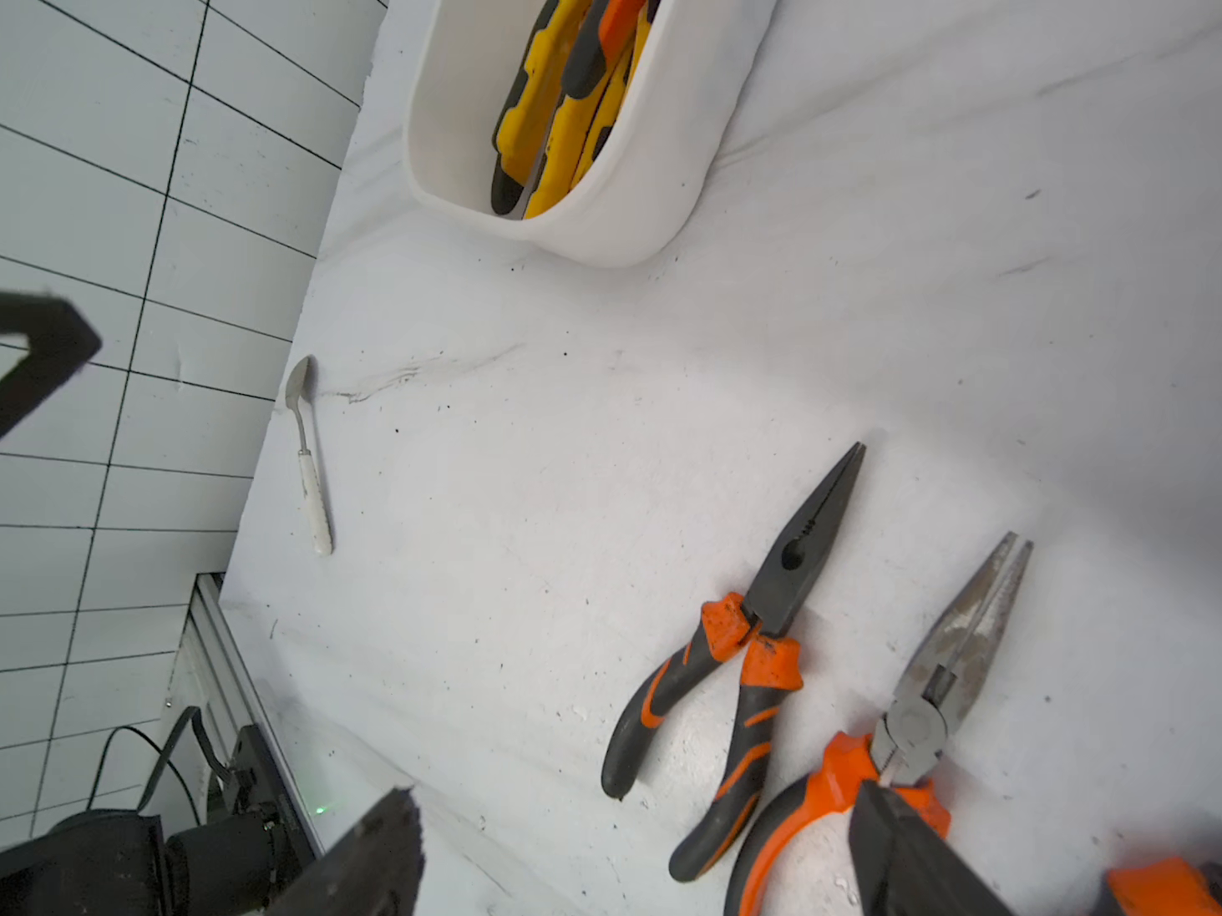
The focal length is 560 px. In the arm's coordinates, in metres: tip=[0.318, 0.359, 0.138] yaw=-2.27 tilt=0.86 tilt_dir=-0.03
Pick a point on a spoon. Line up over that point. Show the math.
Spoon: pixel (313, 491)
Spot straight below the gripper: (847, 715)
Error right in the image ≈ -0.398 m
Error up in the image ≈ 0.114 m
Image right, in the arm's axes = (cos(yaw), sin(yaw)) = (cos(-2.27), sin(-2.27)) = (-0.644, -0.765)
Image up, in the arm's axes = (-sin(yaw), cos(yaw)) = (0.765, -0.644)
Move = error right × image right + error up × image up = -0.398 × (-0.644, -0.765) + 0.114 × (0.765, -0.644) = (0.344, 0.231) m
New position = tip + move = (0.318, 0.359) + (0.344, 0.231) = (0.662, 0.590) m
Distance to move = √(0.344² + 0.231²) = 0.414 m
Lined up to begin with (within 0.02 m)? 0.414 ≥ 0.02, so no
